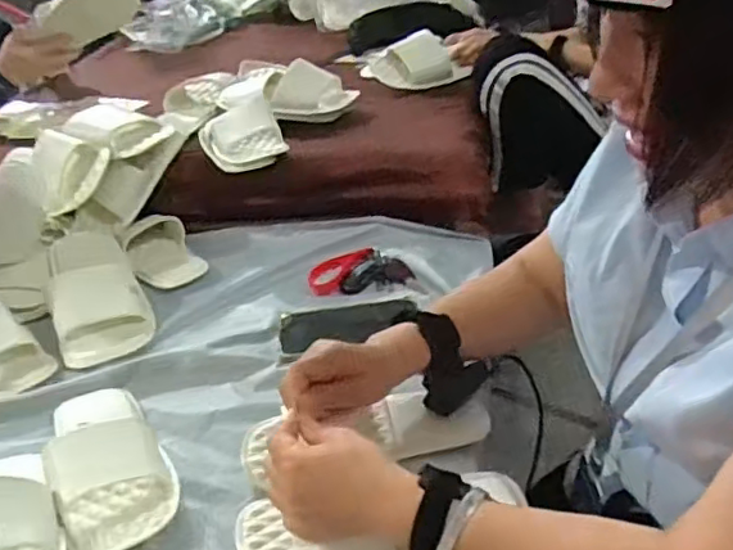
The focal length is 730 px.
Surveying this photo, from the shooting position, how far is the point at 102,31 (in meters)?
1.297

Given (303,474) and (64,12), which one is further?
(64,12)

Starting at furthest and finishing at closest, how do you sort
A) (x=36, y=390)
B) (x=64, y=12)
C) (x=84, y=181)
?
(x=64, y=12) → (x=84, y=181) → (x=36, y=390)

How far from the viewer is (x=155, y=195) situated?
103.6 cm

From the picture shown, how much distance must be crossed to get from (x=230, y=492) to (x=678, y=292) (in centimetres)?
40.5

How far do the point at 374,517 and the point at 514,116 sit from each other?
83.3 cm

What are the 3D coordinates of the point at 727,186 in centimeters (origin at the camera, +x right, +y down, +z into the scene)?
(21.4, -5.2, 43.6)

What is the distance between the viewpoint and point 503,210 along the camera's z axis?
1238mm

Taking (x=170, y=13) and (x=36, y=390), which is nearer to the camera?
(x=36, y=390)

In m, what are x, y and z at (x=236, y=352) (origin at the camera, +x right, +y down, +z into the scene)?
(-0.142, 0.085, 0.799)

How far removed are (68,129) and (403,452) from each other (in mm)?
682

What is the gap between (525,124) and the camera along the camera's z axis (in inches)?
47.58

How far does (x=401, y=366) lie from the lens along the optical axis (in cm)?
63.9

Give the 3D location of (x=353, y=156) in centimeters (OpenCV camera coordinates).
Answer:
(-1.7, -15.9, 97.8)

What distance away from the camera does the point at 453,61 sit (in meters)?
1.207

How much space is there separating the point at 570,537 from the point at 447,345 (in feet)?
0.794

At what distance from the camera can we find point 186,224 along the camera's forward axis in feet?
3.343

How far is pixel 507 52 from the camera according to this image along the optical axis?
1.052 metres

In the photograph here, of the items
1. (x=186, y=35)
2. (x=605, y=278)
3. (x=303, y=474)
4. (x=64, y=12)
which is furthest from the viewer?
(x=186, y=35)

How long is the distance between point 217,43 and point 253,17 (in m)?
0.154

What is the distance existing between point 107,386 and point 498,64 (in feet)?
2.272

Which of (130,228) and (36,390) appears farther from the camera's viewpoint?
(130,228)

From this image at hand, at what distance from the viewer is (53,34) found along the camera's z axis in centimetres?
124.6
